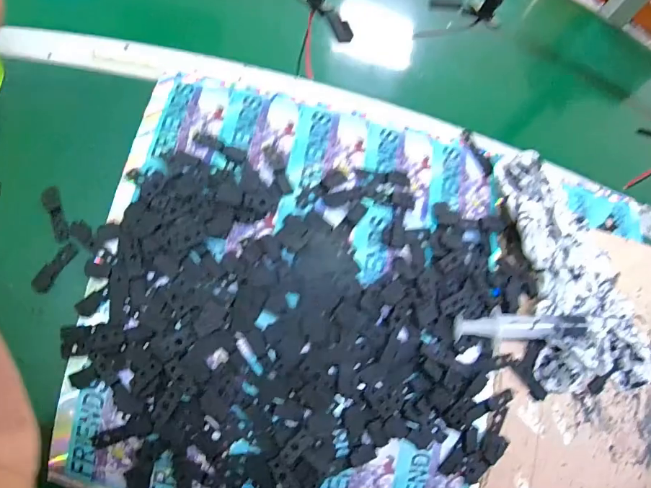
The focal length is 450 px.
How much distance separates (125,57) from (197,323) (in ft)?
0.919

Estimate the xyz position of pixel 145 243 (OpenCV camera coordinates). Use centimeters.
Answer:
(-14.1, 0.0, 33.0)

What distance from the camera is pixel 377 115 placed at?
424mm

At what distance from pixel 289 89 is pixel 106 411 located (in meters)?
0.335

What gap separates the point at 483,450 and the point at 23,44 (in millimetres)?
622

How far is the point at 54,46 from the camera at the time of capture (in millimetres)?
376

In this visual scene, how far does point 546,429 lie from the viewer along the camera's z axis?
36.0cm

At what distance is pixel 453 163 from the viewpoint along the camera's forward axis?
16.70 inches

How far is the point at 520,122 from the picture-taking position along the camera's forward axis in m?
0.956

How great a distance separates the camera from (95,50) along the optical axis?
0.385 m

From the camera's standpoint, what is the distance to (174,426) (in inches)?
11.86

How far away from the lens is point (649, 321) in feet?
1.356

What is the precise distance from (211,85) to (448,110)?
745 millimetres

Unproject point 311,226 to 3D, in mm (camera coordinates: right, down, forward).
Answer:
(-12, -14, 376)

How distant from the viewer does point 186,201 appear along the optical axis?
351 mm

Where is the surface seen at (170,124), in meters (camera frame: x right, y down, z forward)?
(-0.141, -0.109, 0.378)

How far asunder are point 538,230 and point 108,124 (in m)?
0.414
